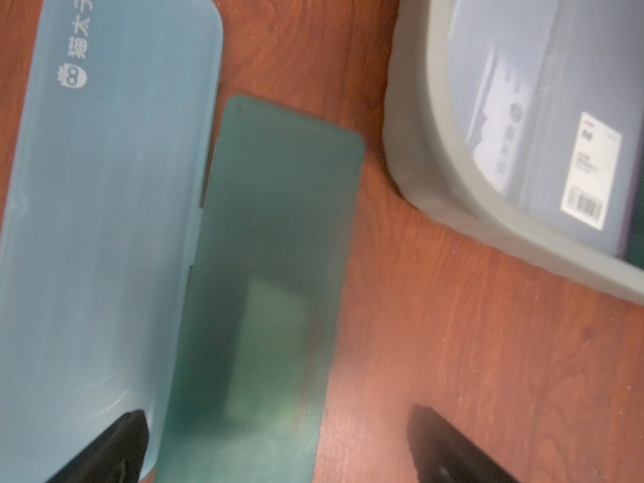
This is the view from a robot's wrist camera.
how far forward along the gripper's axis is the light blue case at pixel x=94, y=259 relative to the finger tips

~1.8 in

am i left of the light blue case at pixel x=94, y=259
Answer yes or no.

no

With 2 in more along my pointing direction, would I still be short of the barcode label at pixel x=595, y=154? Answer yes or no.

yes

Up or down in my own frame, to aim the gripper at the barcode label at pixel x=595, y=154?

up

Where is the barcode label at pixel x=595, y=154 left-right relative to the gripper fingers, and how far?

7.0 in right

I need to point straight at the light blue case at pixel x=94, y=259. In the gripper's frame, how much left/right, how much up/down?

3.1 in left, 1.3 in up

